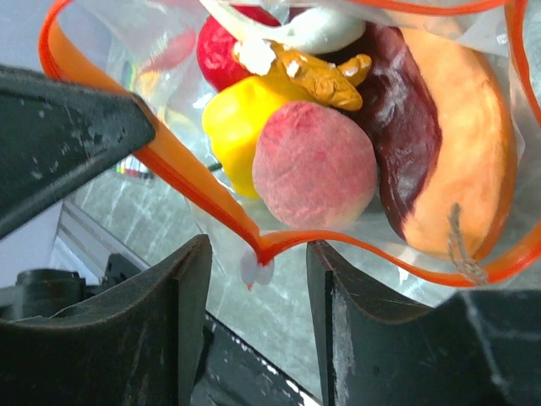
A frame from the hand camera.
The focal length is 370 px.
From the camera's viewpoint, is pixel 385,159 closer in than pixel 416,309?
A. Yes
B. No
B.
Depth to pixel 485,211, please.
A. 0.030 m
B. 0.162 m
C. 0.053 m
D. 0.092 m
B.
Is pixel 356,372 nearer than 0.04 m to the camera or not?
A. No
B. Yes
A.
